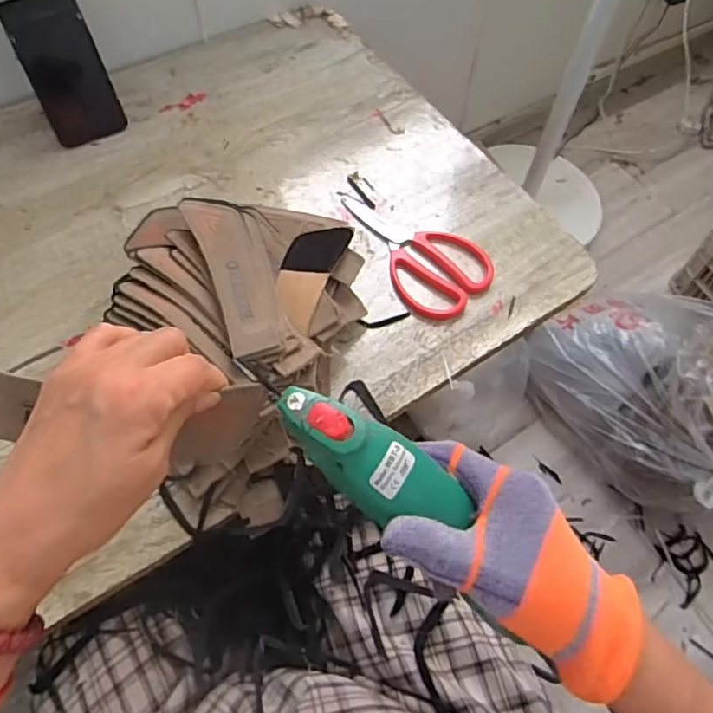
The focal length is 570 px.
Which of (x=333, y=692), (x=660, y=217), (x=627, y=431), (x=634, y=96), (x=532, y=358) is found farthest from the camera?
(x=634, y=96)

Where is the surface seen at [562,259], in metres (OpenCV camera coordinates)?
(0.222, -0.109, 0.607)

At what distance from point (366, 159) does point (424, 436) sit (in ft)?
1.670

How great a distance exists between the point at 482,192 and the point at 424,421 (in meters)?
0.450

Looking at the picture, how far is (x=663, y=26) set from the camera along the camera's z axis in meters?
1.425

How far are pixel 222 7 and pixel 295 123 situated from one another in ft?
0.770

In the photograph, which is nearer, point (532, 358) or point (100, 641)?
point (100, 641)

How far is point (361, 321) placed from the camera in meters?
0.562

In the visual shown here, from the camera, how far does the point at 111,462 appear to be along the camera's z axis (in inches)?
9.99

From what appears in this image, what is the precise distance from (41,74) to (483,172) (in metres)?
0.538

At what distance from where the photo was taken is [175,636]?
49.8 centimetres

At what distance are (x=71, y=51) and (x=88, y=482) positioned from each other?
0.591m

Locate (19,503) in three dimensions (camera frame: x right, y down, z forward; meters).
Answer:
(-0.141, 0.058, 0.252)

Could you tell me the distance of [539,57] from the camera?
1.091 metres

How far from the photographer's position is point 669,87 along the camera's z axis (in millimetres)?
1614

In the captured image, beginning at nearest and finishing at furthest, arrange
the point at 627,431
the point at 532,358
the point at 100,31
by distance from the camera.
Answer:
the point at 100,31 < the point at 627,431 < the point at 532,358

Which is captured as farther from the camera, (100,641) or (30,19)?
(30,19)

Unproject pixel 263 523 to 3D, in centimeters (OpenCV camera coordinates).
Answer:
(-7.3, 12.4, 47.9)

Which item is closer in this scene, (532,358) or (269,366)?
(269,366)

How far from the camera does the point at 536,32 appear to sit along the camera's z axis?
1.049 metres

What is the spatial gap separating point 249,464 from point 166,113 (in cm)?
48.2

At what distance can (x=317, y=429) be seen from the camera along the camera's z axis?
303mm

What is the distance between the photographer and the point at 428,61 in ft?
3.821
